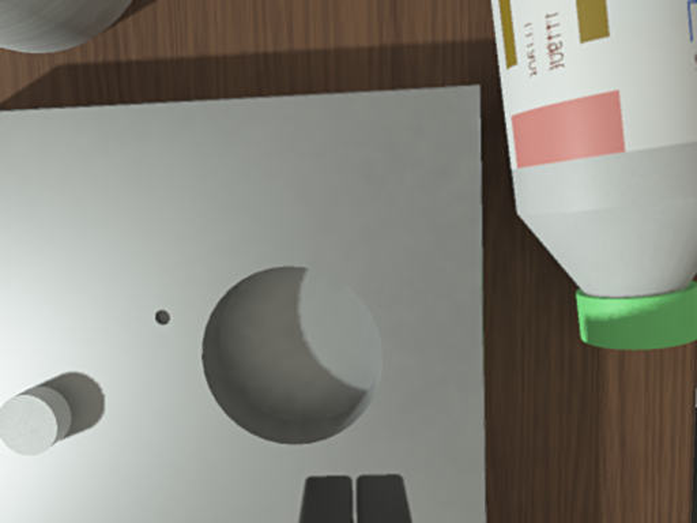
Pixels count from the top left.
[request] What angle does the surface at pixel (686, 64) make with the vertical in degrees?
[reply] approx. 79°
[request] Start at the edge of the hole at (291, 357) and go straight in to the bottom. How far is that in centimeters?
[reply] approx. 1.8 centimetres
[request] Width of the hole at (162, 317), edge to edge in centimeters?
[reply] approx. 0.5 centimetres
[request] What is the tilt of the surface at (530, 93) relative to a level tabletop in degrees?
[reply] approx. 61°
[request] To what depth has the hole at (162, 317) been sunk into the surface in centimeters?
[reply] approx. 0.3 centimetres
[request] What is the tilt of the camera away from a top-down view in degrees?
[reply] approx. 8°
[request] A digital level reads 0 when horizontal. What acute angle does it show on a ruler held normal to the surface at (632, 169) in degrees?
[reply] approx. 74°
